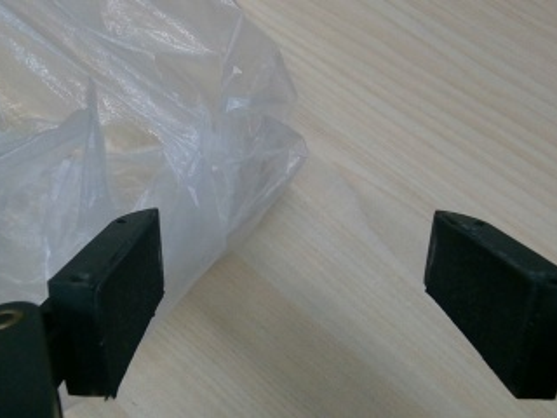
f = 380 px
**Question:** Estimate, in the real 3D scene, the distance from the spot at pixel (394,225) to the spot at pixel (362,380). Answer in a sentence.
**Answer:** The straight-line distance between the spot at pixel (394,225) and the spot at pixel (362,380) is 0.075m.

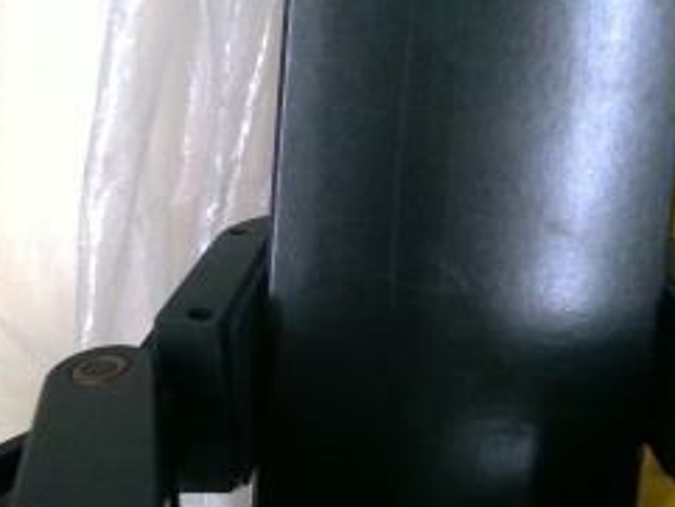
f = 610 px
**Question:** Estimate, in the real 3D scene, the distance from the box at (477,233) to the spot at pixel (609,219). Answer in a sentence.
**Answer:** The straight-line distance between the box at (477,233) and the spot at pixel (609,219) is 0.017m.

